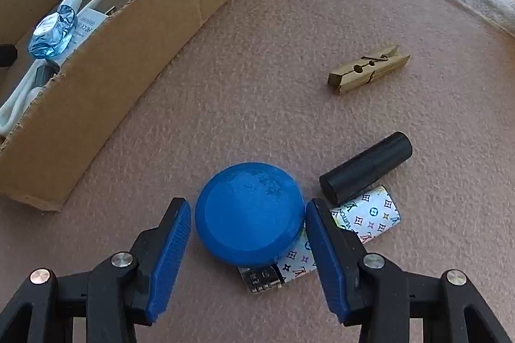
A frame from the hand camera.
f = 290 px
Question: Give me the range from the camera to the blue disc. No need to be exact.
Answer: ~12 cm

Question: What width must the gripper clear to close on the blue disc? No need to be exact.
Answer: ~5 cm

